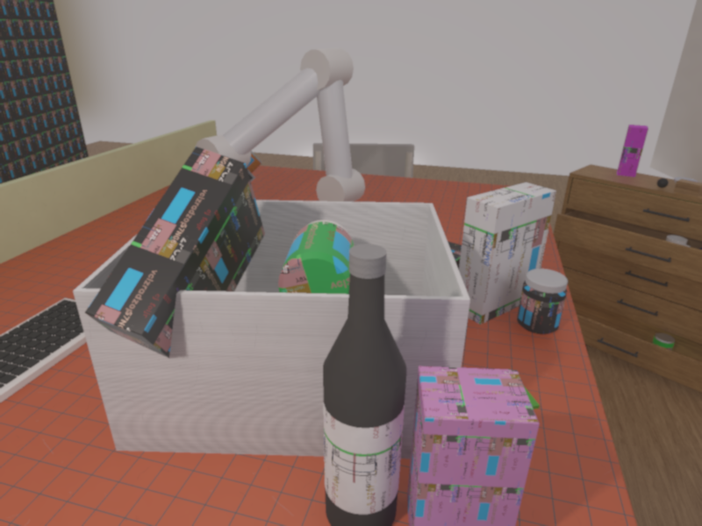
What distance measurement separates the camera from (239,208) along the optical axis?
56.4cm

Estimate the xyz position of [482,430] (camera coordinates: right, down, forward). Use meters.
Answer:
(0.107, 0.137, 0.393)

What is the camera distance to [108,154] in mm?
1308

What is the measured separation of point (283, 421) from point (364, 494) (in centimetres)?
14.1

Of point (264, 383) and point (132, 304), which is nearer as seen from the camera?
point (132, 304)

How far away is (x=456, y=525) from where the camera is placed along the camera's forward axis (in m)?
0.44

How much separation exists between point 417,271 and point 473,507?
1.373 feet

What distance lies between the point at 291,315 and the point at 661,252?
1864 mm

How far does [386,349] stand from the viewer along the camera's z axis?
408 mm

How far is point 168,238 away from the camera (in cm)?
49.4

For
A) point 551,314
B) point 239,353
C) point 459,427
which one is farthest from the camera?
point 551,314

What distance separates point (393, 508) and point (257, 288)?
0.44m

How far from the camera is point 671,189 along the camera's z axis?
6.288 ft

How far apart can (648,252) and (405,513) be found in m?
1.80

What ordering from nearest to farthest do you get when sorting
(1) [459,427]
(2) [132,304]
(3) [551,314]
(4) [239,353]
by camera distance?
(1) [459,427]
(2) [132,304]
(4) [239,353]
(3) [551,314]

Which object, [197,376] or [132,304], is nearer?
[132,304]

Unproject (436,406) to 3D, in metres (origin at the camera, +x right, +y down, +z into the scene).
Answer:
(0.071, 0.120, 0.403)

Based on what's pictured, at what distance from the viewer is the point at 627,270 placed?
6.781ft

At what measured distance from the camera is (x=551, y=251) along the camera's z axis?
113.3 cm

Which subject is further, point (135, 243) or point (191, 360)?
point (191, 360)

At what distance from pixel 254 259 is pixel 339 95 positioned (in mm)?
455

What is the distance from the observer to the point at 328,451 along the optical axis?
456 mm

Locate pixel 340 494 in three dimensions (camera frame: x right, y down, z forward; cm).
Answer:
(-1.1, 22.3, 46.4)
